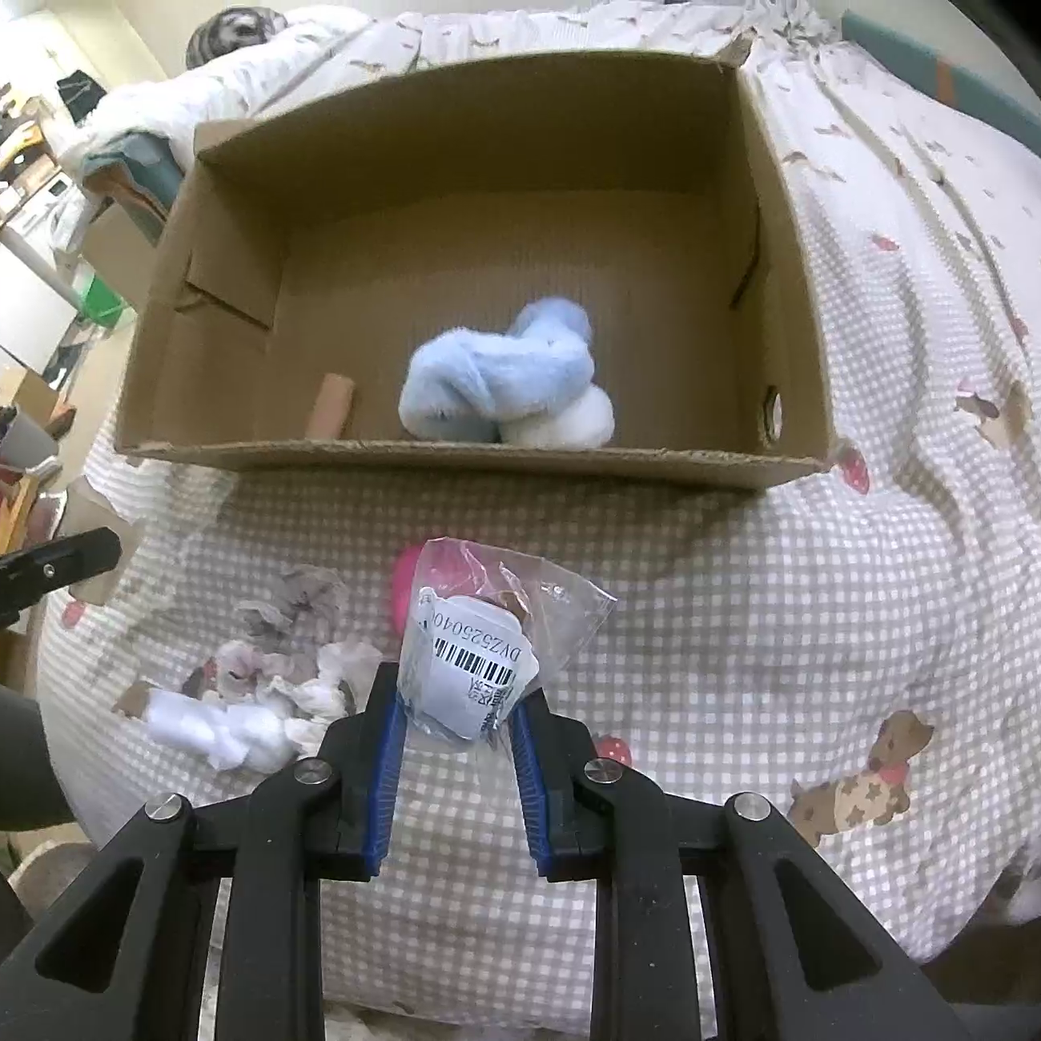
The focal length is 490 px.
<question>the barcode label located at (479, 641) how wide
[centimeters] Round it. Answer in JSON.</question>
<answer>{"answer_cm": 3}</answer>
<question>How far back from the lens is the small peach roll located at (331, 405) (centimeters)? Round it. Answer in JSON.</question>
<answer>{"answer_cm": 26}</answer>
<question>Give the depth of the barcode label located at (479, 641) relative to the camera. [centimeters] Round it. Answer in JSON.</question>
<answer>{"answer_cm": 10}</answer>
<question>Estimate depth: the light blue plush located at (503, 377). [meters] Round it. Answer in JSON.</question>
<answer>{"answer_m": 0.16}</answer>
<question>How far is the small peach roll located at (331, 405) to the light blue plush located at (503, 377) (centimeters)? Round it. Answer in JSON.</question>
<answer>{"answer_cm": 13}</answer>
